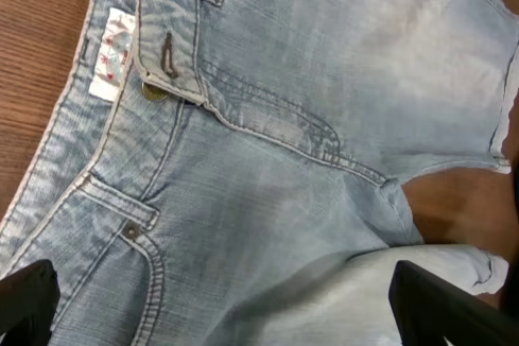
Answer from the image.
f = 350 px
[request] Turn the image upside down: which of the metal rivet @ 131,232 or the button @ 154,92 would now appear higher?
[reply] The metal rivet.
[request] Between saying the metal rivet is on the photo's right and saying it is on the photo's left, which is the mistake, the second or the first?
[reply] The first.
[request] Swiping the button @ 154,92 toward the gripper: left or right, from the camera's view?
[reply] Right.
